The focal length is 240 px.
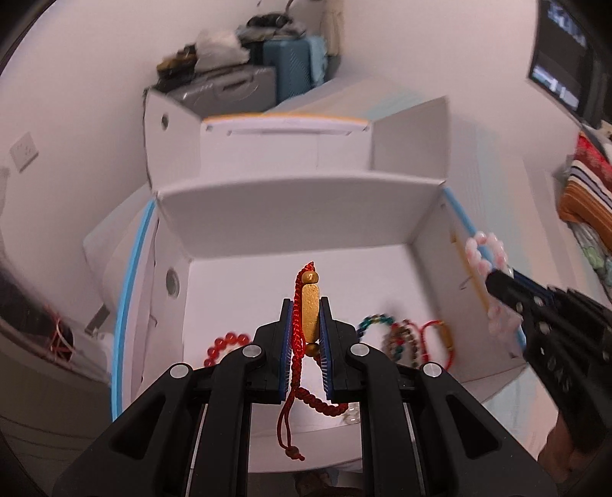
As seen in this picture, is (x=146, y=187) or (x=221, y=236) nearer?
(x=221, y=236)

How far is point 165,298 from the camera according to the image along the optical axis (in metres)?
0.21

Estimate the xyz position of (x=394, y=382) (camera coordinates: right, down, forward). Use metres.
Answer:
(0.028, 0.041, 0.061)

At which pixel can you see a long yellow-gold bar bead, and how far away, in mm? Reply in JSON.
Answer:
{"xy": [309, 311], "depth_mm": 109}

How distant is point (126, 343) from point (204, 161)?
1.196 feet

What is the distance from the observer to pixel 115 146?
1.766ft

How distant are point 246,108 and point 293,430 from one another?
849 millimetres

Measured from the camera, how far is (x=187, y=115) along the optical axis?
11.55 inches

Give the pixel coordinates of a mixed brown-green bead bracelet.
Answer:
(402,340)

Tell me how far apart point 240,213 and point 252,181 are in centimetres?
4.5

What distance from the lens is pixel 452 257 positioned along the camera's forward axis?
244 millimetres

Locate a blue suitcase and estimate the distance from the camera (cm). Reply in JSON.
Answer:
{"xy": [292, 67], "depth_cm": 73.9}

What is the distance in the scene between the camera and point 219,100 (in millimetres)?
564

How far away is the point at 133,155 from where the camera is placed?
24.53 inches

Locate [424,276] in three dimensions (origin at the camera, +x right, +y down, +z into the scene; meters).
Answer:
(0.172, 0.036, 0.305)

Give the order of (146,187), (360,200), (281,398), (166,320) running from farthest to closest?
(146,187)
(360,200)
(166,320)
(281,398)

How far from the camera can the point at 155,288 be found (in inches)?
7.53

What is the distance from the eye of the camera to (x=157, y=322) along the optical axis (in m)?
0.18

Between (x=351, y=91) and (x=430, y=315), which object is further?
(x=351, y=91)

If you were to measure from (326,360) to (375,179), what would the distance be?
206mm

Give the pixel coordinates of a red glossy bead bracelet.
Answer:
[225,344]

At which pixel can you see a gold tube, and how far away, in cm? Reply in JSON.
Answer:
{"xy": [440, 338], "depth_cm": 25.0}
